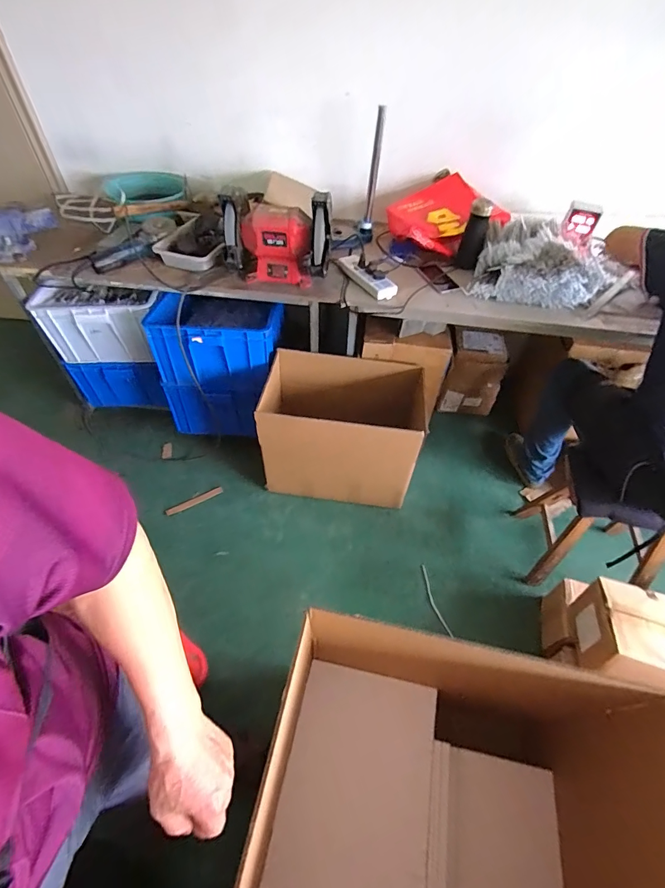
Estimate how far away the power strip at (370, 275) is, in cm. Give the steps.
Edges: (340, 257), (391, 299)
Real size ≈ 19.8 cm
Size in pixels = sqrt((391 - 340)^2 + (299 - 257)^2) = 66 px
Focal length ≈ 400 px
Depth = focal length * real size / size in pixels = 400 * 19.8 / 66 = 120.0 cm
